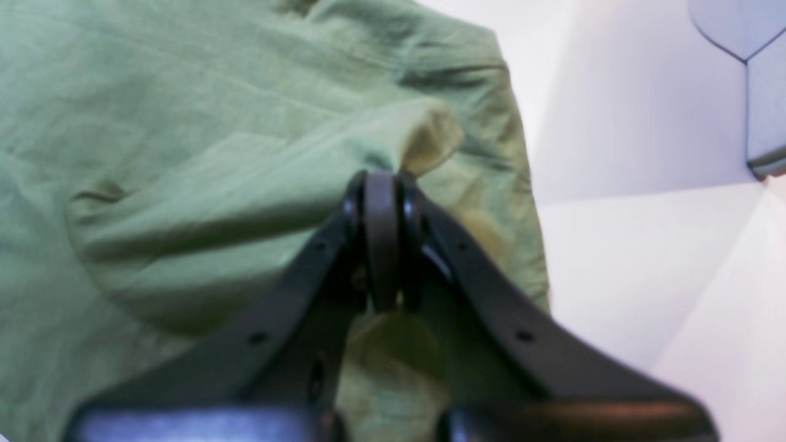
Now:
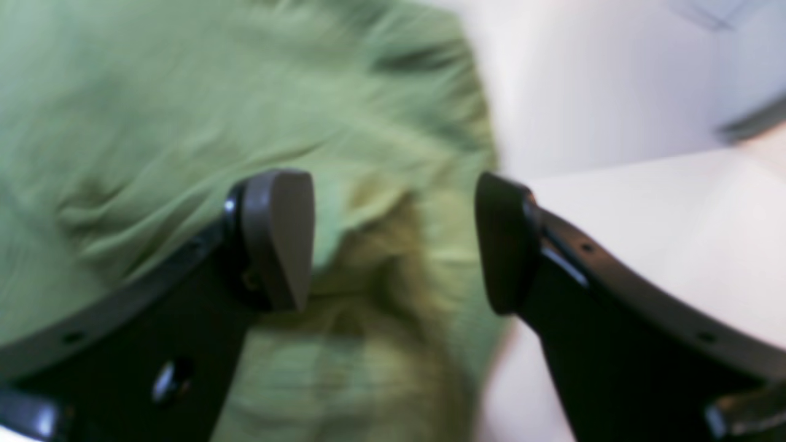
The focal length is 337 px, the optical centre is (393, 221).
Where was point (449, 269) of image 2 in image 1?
hidden
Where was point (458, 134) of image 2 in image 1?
[488, 153]
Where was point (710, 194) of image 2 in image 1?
[735, 232]
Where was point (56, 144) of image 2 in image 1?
[70, 137]
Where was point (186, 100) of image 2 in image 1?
[210, 101]
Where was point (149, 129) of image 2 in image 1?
[170, 128]
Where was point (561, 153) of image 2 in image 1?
[591, 181]
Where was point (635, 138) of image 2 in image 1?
[664, 170]
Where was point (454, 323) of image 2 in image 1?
hidden
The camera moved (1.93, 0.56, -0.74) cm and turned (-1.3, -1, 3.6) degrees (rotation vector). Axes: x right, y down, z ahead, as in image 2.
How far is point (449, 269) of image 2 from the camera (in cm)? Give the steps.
Same point in image 1: hidden, so can't triangulate
Estimated depth ~ 19.3 cm
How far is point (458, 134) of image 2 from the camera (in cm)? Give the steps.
Same point in image 1: (488, 153)
Lens distortion: small
Corrected for the turn = (488, 153) rotated by (1.3, 1, -3.6) degrees = (490, 139)
Shift in x = 490 - 458 = 32 px
Pixels from centre = 490 - 393 = 97 px
Depth = (focal length * move right - pixels from centre * move ahead) / shift = (337 * 1.93 - 97 * (-0.74)) / 32 = (650.41 - (-71.78)) / 32 = 722.19 / 32 = 22.6 cm
